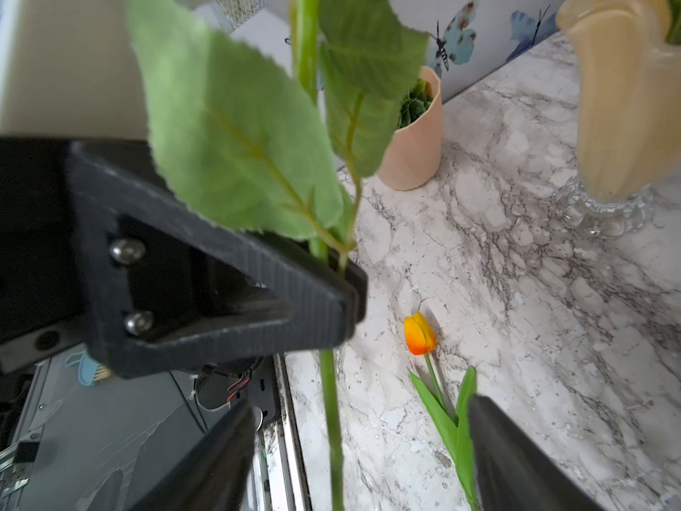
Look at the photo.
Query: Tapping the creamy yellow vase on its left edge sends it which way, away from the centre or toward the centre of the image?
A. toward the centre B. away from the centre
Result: B.
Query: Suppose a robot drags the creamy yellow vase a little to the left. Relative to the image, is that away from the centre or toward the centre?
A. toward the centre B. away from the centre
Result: A.
